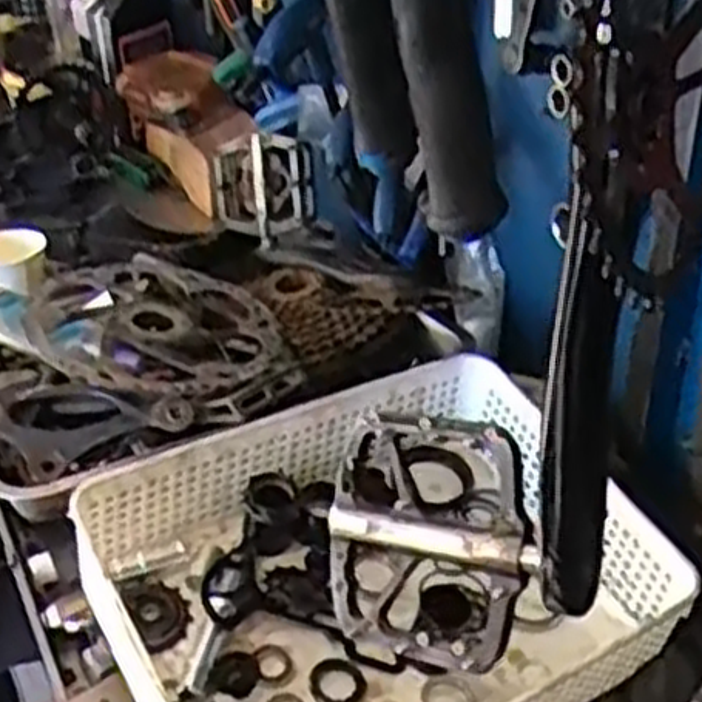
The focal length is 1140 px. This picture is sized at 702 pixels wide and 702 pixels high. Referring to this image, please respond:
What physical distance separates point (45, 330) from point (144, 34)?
59.7cm

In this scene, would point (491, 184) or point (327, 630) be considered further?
point (327, 630)

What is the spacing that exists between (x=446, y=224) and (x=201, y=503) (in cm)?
28.7

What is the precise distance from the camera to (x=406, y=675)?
71.6cm

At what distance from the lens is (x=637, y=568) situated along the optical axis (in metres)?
0.749

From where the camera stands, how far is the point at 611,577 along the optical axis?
2.470ft

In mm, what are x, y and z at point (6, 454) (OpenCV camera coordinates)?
(-247, 74, 811)

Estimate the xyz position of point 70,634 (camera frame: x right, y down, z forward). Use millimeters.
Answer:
(-188, 190, 762)

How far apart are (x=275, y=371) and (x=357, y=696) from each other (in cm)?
24.4

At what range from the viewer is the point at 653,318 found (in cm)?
75.1

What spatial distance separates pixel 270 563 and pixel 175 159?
0.723 metres

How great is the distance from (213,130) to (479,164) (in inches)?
28.23

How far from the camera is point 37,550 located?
838 millimetres

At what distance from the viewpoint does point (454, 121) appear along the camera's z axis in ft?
1.825

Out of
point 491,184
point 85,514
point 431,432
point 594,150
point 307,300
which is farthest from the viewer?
point 307,300

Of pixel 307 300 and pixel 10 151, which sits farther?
pixel 10 151

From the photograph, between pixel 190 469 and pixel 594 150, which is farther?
pixel 190 469

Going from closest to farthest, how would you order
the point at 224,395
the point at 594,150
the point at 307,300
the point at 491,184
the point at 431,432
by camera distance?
1. the point at 594,150
2. the point at 431,432
3. the point at 491,184
4. the point at 224,395
5. the point at 307,300

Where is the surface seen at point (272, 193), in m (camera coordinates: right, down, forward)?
(-0.071, -0.142, 1.021)

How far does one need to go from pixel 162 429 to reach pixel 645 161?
0.482m

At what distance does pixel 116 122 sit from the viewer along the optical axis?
129.6 centimetres

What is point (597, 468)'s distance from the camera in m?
0.430

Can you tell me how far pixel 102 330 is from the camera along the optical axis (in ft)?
2.786
